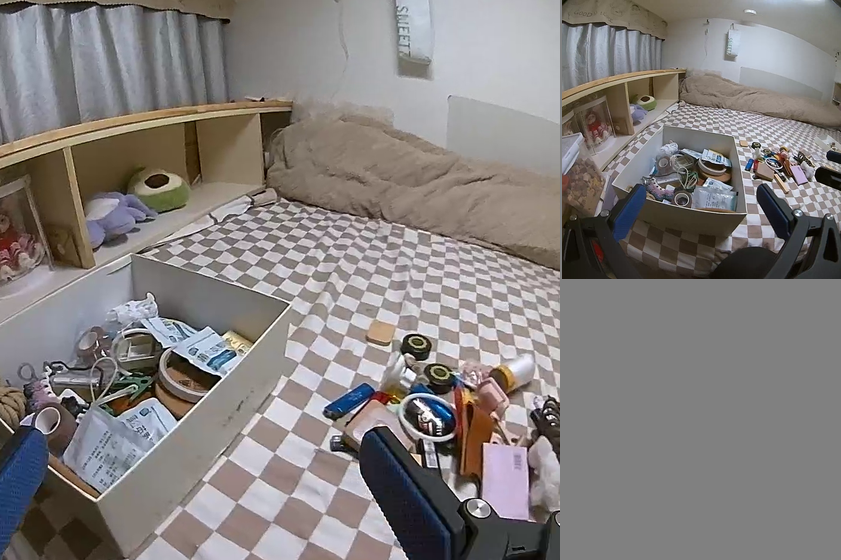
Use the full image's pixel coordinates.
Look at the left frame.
How far off is the box near 203,444 from whoever took this picture, in cm? No need to be exact. Spell it out. Thirty centimetres.
The round badge near 429,418 and the wooden block near 382,332: which one is nearer to the camera? The round badge.
Going by depth from the camera, is the spot at 115,227 the nearer one relative to the blue lighter near 349,400? Yes or no? No.
